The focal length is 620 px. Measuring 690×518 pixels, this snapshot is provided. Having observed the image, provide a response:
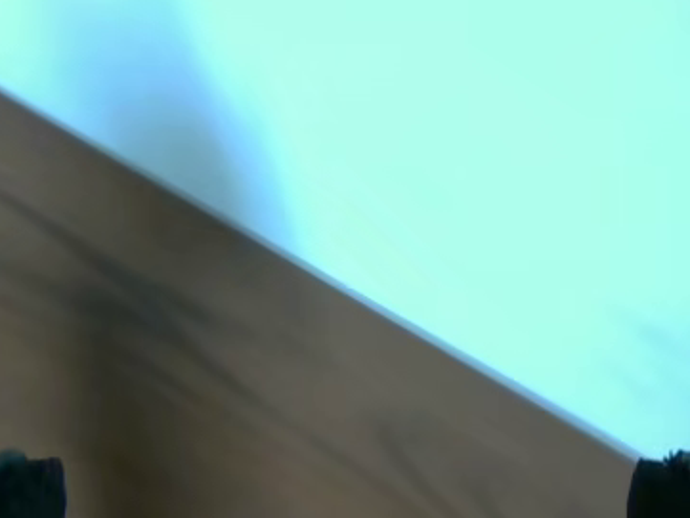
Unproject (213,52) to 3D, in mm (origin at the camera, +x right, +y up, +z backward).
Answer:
(-82, 128, -388)

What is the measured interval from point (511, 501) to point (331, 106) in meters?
0.35

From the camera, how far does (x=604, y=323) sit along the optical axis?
0.47 meters

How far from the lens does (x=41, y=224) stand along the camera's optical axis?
1.425ft

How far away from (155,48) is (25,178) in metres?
0.14

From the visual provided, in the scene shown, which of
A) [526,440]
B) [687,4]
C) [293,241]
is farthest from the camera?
[526,440]

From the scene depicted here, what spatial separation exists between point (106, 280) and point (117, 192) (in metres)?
0.07

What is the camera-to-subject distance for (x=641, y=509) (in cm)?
10.0

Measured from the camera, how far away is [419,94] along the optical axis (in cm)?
37.1

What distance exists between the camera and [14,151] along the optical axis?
0.45 m

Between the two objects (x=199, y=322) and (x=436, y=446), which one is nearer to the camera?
(x=199, y=322)

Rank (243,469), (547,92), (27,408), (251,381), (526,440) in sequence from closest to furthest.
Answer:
(547,92) → (27,408) → (243,469) → (251,381) → (526,440)

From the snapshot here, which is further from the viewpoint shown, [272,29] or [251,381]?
[251,381]

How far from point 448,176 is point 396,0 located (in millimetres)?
120

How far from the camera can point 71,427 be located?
0.38 m

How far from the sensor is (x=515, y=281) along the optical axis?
0.46 metres

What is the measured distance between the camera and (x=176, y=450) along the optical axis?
407mm

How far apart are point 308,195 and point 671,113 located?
239 mm

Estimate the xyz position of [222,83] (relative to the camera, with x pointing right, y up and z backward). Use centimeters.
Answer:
(-7.9, 11.3, -40.3)

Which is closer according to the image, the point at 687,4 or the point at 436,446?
the point at 687,4

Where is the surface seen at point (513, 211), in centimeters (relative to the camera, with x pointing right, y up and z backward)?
(11.2, 3.2, -41.4)

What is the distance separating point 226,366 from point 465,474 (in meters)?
0.22

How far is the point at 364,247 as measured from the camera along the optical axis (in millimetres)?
482
